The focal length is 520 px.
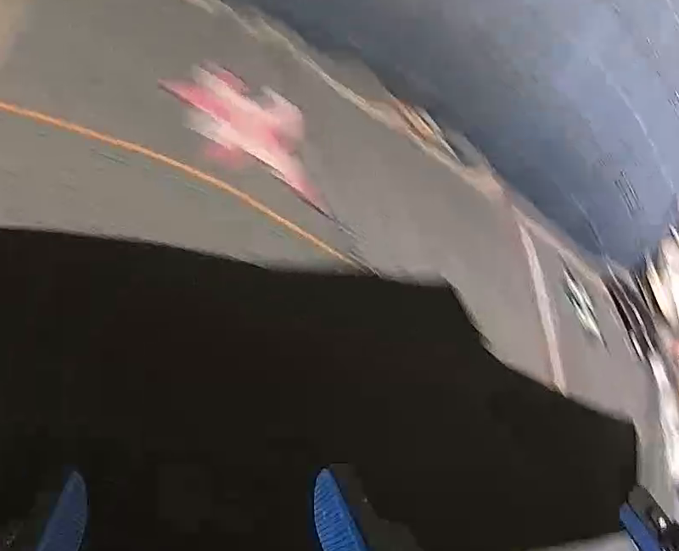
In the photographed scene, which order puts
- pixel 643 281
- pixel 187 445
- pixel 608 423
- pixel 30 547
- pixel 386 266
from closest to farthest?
1. pixel 30 547
2. pixel 187 445
3. pixel 386 266
4. pixel 608 423
5. pixel 643 281

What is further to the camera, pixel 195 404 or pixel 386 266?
pixel 386 266

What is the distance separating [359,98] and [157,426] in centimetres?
32.6

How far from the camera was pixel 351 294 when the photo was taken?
0.266m

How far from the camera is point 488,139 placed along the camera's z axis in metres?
0.601

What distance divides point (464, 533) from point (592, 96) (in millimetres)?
546

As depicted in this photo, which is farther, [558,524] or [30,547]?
[558,524]

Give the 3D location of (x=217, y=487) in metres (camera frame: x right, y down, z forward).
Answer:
(-0.043, 0.078, 0.176)

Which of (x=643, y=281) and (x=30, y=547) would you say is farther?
(x=643, y=281)

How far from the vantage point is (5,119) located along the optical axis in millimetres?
192

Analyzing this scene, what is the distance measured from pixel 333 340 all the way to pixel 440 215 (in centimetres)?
18.4

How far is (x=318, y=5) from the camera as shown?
445 mm

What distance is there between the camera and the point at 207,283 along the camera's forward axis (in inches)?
8.33

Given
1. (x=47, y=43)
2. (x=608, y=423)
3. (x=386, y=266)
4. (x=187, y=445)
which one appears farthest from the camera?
(x=608, y=423)

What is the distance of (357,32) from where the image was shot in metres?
0.475

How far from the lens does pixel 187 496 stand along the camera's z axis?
0.167 m

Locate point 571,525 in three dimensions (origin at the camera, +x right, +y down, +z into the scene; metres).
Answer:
(0.197, 0.183, 0.351)

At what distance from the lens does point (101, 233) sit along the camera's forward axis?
0.643 feet

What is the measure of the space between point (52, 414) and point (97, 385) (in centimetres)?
2.0

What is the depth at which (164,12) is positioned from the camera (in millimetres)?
313

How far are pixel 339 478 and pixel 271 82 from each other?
0.949ft

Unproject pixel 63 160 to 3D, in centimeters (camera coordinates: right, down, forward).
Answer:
(-11.7, -5.4, 20.2)

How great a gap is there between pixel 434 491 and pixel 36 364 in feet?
0.659
